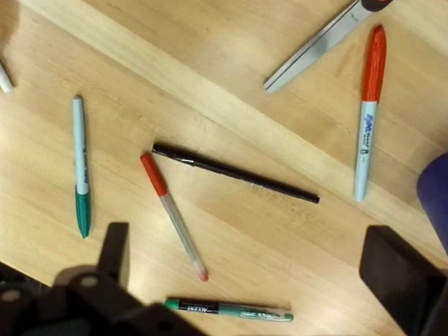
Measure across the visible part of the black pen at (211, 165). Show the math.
Real size: about 15.0 cm
Edge pixels: (153, 146), (318, 201)
Apparent size = sqrt((318 - 153)^2 + (201 - 146)^2) = 174 px
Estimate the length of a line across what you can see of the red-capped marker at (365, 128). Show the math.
Real size: about 13.8 cm
Edge pixels: (355, 198), (381, 25)
Apparent size = sqrt((381 - 355)^2 + (198 - 25)^2) = 175 px
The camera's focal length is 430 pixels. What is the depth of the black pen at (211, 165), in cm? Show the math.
Distance = focal length * real size / apparent size = 430 * 15.0 / 174 = 37.1 cm
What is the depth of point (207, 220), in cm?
40.0
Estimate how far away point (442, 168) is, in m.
0.329
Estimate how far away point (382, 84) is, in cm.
32.0
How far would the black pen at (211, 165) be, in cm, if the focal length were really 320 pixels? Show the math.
Distance = focal length * real size / apparent size = 320 * 15.0 / 174 = 27.6 cm
